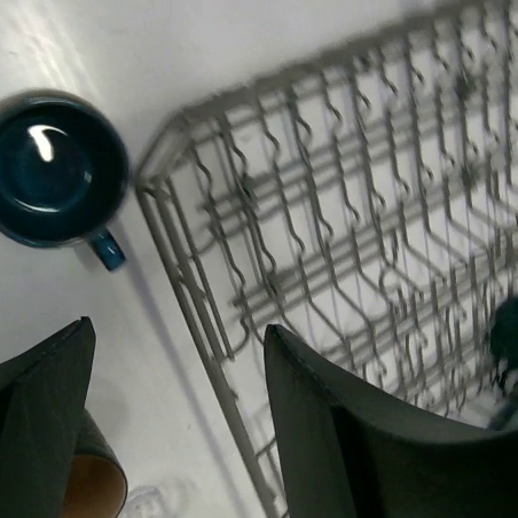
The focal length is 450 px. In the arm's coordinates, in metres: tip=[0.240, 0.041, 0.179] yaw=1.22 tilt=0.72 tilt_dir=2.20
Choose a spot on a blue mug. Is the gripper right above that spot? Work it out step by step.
Blue mug: at (53, 174)
Going straight down, the gripper lands at: (94, 252)
Gap right in the picture ~ -0.013 m
Gap up in the picture ~ 0.040 m
Picture right, in the arm's axes = (cos(yaw), sin(yaw)) = (cos(1.22), sin(1.22)) = (0.344, 0.939)
Picture up, in the arm's axes = (-sin(yaw), cos(yaw)) = (-0.939, 0.344)
Move = gap right * picture right + gap up * picture up = -0.013 * (0.344, 0.939) + 0.040 * (-0.939, 0.344) = (-0.042, 0.002) m
New position = tip + move = (0.240, 0.041) + (-0.042, 0.002) = (0.198, 0.043) m
Distance to move = sqrt((-0.042)**2 + 0.002**2) = 0.042 m
Lined up (within 0.02 m)? 0.042 >= 0.02, so no
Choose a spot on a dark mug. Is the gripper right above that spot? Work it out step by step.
Dark mug: at (96, 492)
Going straight down, the gripper lands at: (94, 252)
Gap right in the picture ~ -0.013 m
Gap up in the picture ~ -0.148 m
Picture right, in the arm's axes = (cos(yaw), sin(yaw)) = (cos(1.22), sin(1.22)) = (0.344, 0.939)
Picture up, in the arm's axes = (-sin(yaw), cos(yaw)) = (-0.939, 0.344)
Move = gap right * picture right + gap up * picture up = -0.013 * (0.344, 0.939) + (-0.148) * (-0.939, 0.344) = (0.134, -0.063) m
New position = tip + move = (0.240, 0.041) + (0.134, -0.063) = (0.374, -0.022) m
Distance to move = sqrt(0.134**2 + (-0.063)**2) = 0.148 m
Lined up (within 0.02 m)? 0.148 >= 0.02, so no
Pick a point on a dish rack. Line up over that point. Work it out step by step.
Dish rack: at (359, 197)
Going straight down, the gripper lands at: (94, 252)
Gap right in the picture ~ 0.239 m
Gap up in the picture ~ 0.014 m
Picture right, in the arm's axes = (cos(yaw), sin(yaw)) = (cos(1.22), sin(1.22)) = (0.344, 0.939)
Picture up, in the arm's axes = (-sin(yaw), cos(yaw)) = (-0.939, 0.344)
Move = gap right * picture right + gap up * picture up = 0.239 * (0.344, 0.939) + 0.014 * (-0.939, 0.344) = (0.069, 0.229) m
New position = tip + move = (0.240, 0.041) + (0.069, 0.229) = (0.309, 0.270) m
Distance to move = sqrt(0.069**2 + 0.229**2) = 0.239 m
Already lined up (within 0.02 m)? 0.239 >= 0.02, so no
